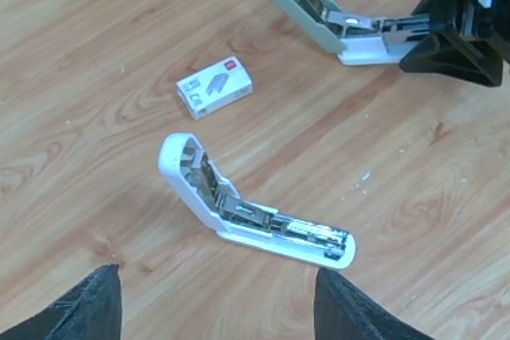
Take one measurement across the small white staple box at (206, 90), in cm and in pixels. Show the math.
True size ≈ 5.6 cm
Edges: (184, 102), (246, 71)
Apparent size = √((246 − 184)² + (102 − 71)²) = 69 px
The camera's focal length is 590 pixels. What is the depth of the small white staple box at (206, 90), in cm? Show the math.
Depth = focal length × true size / apparent size = 590 × 5.6 / 69 = 47.9 cm
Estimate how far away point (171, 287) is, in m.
0.433
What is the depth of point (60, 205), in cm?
45.3
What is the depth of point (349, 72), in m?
0.496
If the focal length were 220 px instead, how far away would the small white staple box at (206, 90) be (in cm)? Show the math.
Depth = focal length × true size / apparent size = 220 × 5.6 / 69 = 17.9 cm
